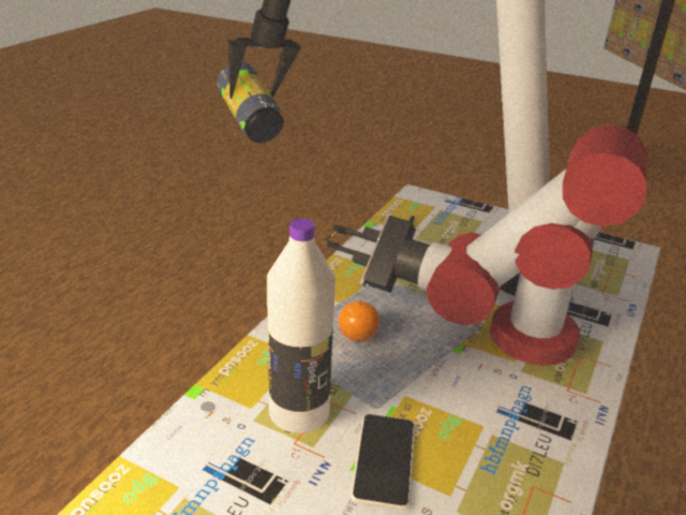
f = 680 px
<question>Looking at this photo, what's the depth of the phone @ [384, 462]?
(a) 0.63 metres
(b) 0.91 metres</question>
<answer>b</answer>
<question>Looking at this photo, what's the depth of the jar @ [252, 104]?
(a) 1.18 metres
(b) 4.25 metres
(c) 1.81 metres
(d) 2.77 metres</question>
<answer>a</answer>
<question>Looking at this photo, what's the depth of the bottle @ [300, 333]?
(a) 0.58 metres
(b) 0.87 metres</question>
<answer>b</answer>
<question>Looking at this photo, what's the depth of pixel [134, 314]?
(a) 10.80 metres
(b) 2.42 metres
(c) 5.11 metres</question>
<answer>b</answer>
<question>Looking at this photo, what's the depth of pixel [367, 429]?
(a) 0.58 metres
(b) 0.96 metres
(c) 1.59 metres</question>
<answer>b</answer>
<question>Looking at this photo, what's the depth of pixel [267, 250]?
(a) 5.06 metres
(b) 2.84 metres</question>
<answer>b</answer>
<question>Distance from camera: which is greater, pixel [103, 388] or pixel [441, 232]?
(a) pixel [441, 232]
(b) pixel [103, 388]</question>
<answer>b</answer>
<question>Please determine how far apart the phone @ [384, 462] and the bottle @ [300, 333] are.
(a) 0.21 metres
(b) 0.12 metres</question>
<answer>a</answer>
